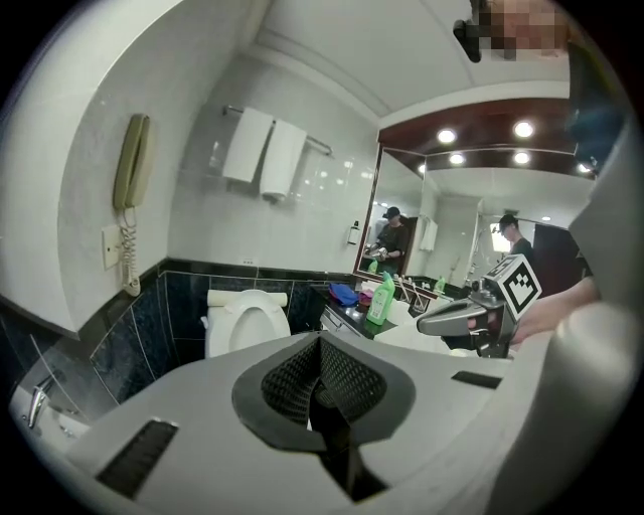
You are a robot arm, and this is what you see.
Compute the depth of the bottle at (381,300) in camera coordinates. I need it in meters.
0.62 meters.
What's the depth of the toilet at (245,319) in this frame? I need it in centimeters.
59 centimeters.
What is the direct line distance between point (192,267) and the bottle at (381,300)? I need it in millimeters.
894 millimeters.
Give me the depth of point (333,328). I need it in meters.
0.75 meters.
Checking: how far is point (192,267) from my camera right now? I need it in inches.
24 inches.
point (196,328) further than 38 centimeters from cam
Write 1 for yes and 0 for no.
1
